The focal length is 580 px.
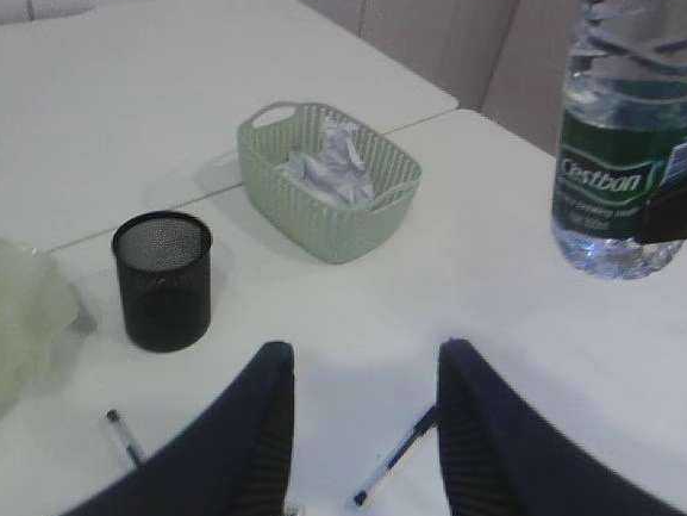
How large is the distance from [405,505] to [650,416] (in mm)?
268

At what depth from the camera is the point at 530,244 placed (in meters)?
0.743

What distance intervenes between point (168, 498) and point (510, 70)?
7.265 ft

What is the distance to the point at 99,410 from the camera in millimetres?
507

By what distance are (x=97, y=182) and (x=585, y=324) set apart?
0.600m

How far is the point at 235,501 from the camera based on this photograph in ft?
0.237

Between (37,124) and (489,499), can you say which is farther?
(37,124)

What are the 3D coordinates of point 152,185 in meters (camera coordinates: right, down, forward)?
(-0.239, -0.091, 0.739)

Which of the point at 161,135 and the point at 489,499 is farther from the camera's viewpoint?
the point at 161,135

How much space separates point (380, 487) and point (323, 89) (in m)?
0.684

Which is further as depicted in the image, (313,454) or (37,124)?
(37,124)

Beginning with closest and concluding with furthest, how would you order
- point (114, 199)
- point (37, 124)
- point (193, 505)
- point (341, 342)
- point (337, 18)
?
point (193, 505) → point (341, 342) → point (114, 199) → point (37, 124) → point (337, 18)

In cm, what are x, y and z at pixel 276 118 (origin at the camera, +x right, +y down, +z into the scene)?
(-9.1, -19.0, 79.1)

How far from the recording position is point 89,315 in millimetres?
578

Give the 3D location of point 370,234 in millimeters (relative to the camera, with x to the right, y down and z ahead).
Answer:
(31, -27, 657)

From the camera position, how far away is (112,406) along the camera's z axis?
20.11 inches

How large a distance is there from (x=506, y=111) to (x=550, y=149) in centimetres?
21.7

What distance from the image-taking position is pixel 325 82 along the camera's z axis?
3.288 feet

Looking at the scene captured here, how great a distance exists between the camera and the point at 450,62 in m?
1.918

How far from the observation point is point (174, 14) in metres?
1.122

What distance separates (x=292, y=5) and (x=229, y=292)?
2.764ft

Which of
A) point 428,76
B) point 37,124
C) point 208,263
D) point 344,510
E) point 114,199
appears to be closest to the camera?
point 344,510

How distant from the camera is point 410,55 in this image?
176.3cm
